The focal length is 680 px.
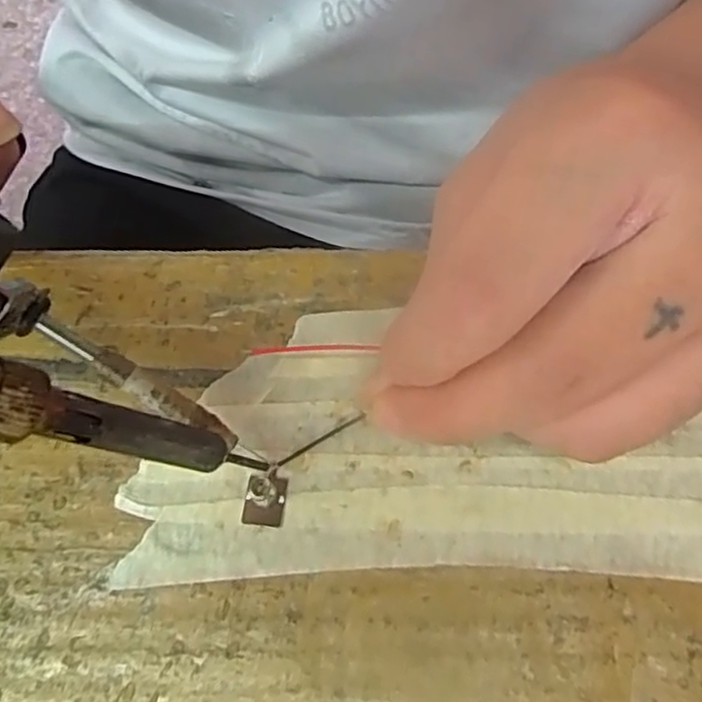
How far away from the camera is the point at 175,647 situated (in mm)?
158

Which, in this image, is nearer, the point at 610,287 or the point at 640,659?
the point at 610,287

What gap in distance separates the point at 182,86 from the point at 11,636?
9.96 inches

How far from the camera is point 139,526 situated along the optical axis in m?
0.167

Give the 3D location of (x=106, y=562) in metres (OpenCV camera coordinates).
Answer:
(-0.055, 0.047, 0.165)

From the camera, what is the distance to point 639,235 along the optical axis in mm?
115

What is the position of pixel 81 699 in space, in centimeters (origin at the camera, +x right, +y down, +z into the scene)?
(-5.6, 7.2, 15.6)

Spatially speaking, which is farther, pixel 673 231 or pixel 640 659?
pixel 640 659

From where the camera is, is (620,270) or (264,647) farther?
(264,647)

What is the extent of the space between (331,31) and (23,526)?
0.196m

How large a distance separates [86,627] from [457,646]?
8.1 centimetres

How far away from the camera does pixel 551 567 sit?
156 millimetres

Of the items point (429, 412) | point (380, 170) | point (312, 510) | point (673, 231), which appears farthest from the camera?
point (380, 170)

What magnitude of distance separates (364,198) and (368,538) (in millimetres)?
227

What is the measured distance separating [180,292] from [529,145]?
10.7 cm

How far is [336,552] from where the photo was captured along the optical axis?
0.529 ft

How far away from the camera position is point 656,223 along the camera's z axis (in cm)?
11.4

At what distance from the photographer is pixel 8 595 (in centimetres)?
16.4

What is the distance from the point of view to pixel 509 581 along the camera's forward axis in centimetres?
15.6

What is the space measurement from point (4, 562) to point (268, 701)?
0.223 ft

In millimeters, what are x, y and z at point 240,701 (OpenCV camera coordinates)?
(-22, 72, 154)

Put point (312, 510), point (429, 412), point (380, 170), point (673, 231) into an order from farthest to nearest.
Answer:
1. point (380, 170)
2. point (312, 510)
3. point (429, 412)
4. point (673, 231)

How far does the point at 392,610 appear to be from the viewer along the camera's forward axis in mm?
157
